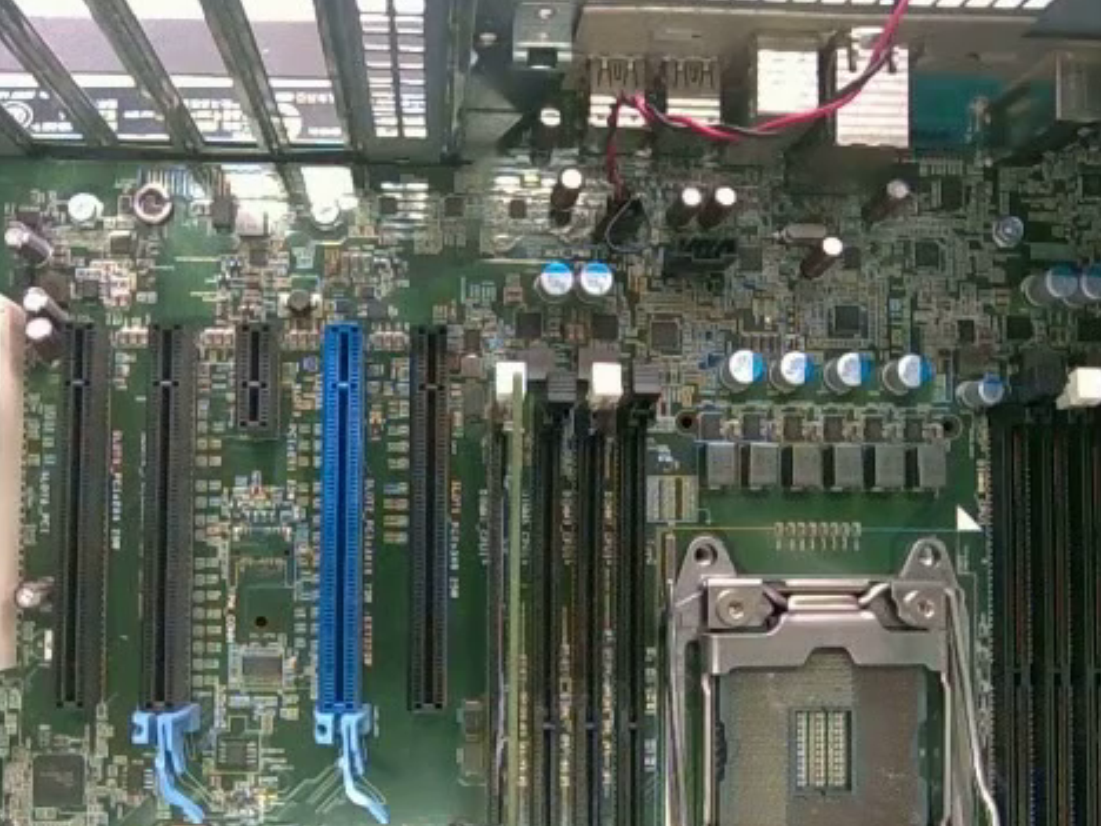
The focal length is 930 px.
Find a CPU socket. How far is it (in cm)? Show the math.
Location: (829, 796)
Endpoints: (667, 747), (980, 751)
Span in the image = sqrt((980 - 667)**2 + (751 - 747)**2) = 313 px
Actual span ~ 7.7 cm
Distance from the camera = focal length * actual span / span in the image = 930 * 7.7 / 313 = 22.9 cm
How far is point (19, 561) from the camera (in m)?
0.218
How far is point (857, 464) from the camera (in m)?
0.224
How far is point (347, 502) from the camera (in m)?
0.217
